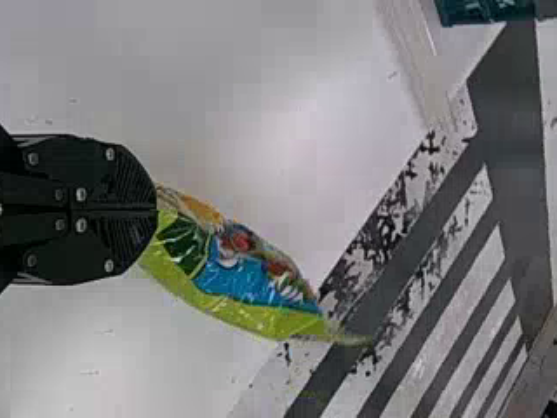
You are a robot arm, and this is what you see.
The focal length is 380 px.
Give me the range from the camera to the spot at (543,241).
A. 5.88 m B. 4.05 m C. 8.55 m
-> B. 4.05 m
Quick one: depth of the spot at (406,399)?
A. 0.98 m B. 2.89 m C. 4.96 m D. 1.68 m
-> B. 2.89 m
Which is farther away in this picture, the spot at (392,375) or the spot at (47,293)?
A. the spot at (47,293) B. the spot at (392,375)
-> B. the spot at (392,375)
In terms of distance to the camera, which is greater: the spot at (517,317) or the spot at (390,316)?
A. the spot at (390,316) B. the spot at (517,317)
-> B. the spot at (517,317)
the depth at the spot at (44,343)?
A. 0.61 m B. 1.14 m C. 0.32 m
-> C. 0.32 m
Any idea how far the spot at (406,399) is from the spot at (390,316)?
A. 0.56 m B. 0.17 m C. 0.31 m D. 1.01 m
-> D. 1.01 m
